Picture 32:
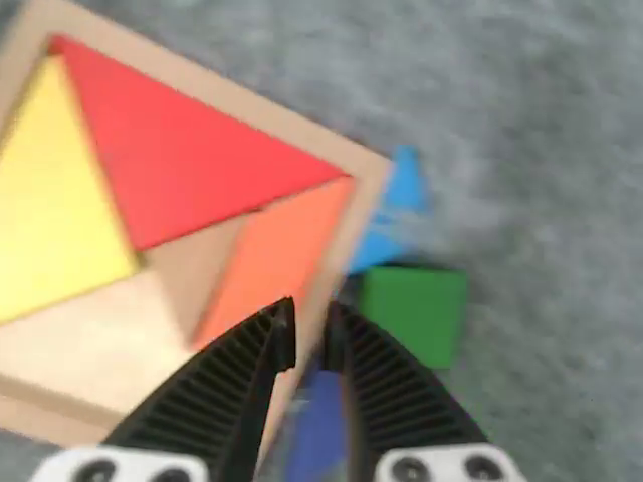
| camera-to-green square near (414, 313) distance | 15.9 cm. |
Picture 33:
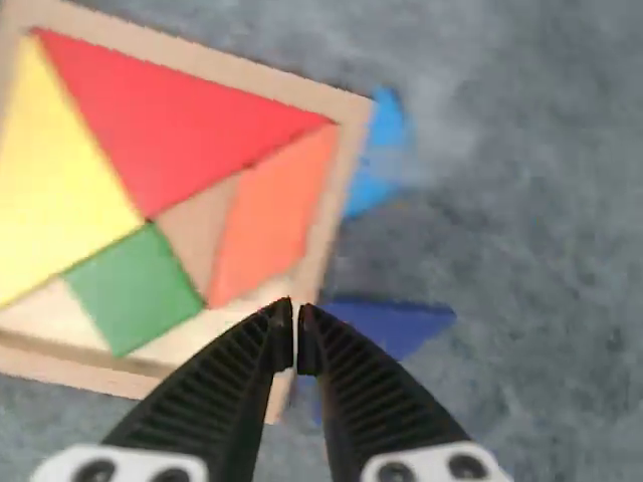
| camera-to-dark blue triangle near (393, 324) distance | 16.8 cm. |
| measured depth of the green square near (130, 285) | 15.4 cm. |
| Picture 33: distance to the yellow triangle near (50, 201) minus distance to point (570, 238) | -2.3 cm. |
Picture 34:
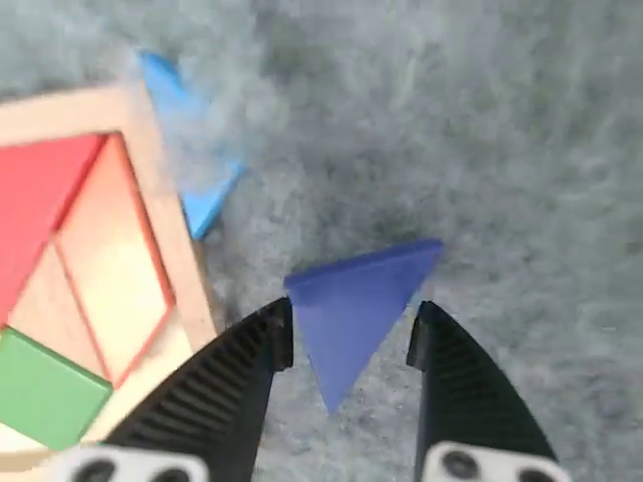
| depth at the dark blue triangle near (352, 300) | 13.0 cm. |
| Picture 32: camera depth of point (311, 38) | 15.7 cm. |
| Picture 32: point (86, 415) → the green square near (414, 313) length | 11.3 cm. |
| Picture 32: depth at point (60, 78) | 13.7 cm. |
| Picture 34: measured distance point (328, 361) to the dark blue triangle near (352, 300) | 2.3 cm. |
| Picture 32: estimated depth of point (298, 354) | 15.4 cm. |
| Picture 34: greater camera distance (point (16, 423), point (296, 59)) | Point (16, 423). |
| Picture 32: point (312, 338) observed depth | 15.6 cm. |
